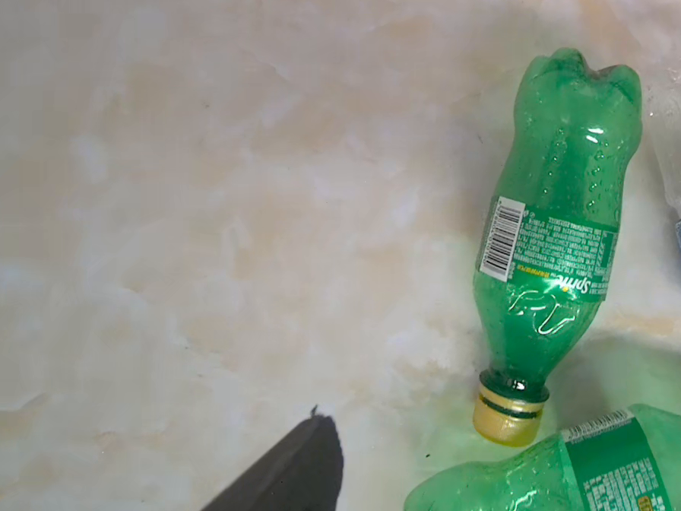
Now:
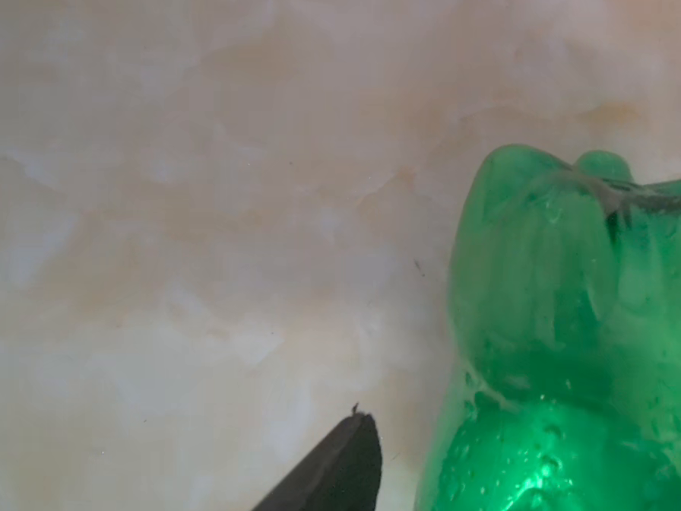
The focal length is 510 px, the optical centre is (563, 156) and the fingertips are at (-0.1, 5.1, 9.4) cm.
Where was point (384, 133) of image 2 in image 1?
[467, 73]
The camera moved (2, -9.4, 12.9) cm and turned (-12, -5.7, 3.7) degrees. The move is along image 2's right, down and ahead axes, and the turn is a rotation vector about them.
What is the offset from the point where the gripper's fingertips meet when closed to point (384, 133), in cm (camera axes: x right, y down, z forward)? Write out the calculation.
Same point in image 1: (467, 73)
Lens distortion: small
Without the rotation = (467, 73) rotated by (12, 5.7, -3.7) degrees = (506, -35)
Disparity in y = -35 - 133 = -168 px
Pixels from centre = -35 - 156 = -191 px
Depth = (focal length * move down - pixels from centre * move ahead) / disparity = (510 * (-9.4) - (-191) * 12.9) / (-168) = (-4794 - (-2463.9)) / (-168) = -2330.1 / (-168) = 13.9 cm
Right of the camera = (x - centre x) * depth / focal length = (384 - 563) * 13.9 / 510 = -4.9 cm
Down from the camera = (y - centre y) * depth / focal length = (133 - 156) * 13.9 / 510 = -0.6 cm
Offset = (right, down, depth) - fingertips = (-4.9, -0.6, 13.9) - (-0.1, 5.1, 9.4) = (-4.8, -5.7, 4.5) cm
Would closing now pinch that exact spot? no
